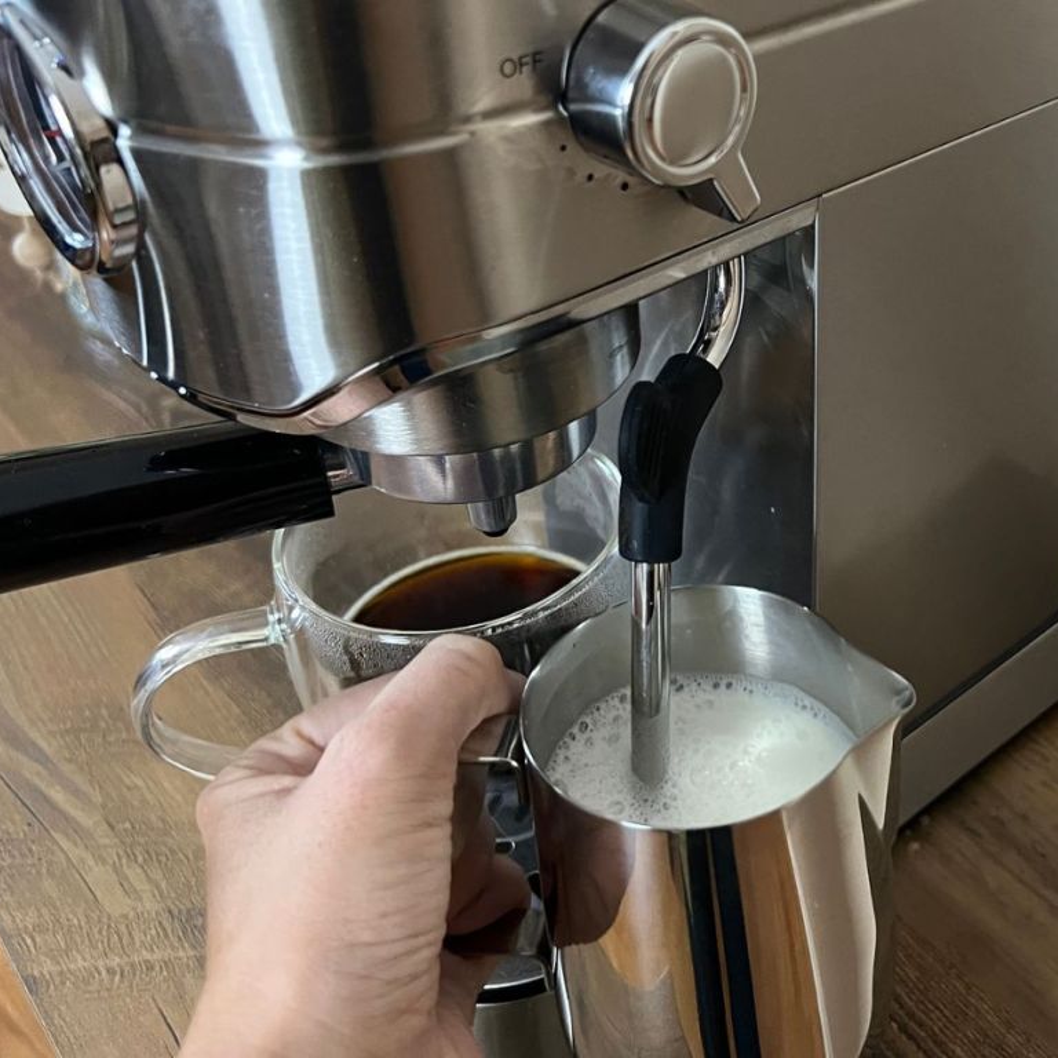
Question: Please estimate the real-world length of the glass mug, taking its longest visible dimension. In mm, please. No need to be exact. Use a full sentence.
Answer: The length of the glass mug is about 135 mm.

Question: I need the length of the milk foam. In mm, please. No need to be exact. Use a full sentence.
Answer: The physical length of the milk foam comes to roughly 73 mm.

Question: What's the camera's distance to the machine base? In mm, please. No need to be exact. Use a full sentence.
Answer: The machine base sits 597 mm from the camera.

